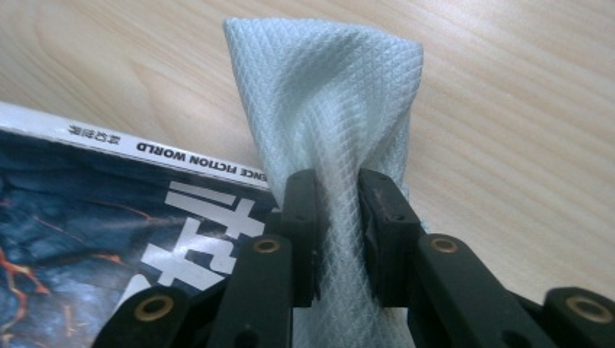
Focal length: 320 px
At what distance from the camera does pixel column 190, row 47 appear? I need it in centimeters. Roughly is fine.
~16 centimeters
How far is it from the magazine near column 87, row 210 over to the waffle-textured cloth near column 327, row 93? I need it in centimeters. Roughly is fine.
~11 centimeters
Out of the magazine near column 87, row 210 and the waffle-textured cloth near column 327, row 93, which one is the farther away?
the magazine
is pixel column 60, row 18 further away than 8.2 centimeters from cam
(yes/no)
yes
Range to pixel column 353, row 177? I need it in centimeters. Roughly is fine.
~9 centimeters
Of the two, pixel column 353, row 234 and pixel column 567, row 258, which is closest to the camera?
pixel column 353, row 234
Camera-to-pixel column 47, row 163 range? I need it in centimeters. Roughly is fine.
~13 centimeters
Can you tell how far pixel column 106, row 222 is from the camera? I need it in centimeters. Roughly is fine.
~12 centimeters
